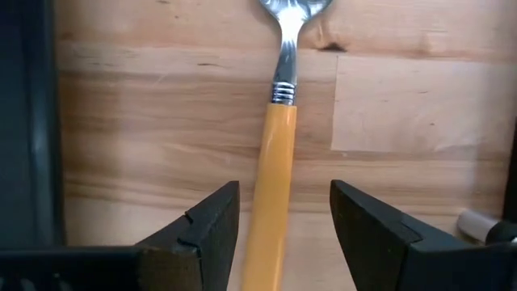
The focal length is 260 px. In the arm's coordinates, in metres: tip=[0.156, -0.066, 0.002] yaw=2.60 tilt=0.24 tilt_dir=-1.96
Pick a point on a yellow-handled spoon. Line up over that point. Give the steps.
Yellow-handled spoon: pixel (274, 162)
Where the gripper would land: (287, 181)
Error right in the picture ≈ -0.006 m
Error up in the picture ≈ 0.009 m
Picture right, in the arm's axes = (cos(yaw), sin(yaw)) = (cos(2.60), sin(2.60)) = (-0.857, 0.516)
Picture up, in the arm's axes = (-sin(yaw), cos(yaw)) = (-0.516, -0.857)
Move = error right · picture right + error up · picture up = -0.006 · (-0.857, 0.516) + 0.009 · (-0.516, -0.857) = (0.000, -0.011) m
Target = tip + move = (0.156, -0.066) + (0.000, -0.011) = (0.156, -0.077) m
Distance to move = √(0.000² + (-0.011)²) = 0.011 m
Lined up before the move (within 0.02 m)? 0.011 < 0.02, so yes
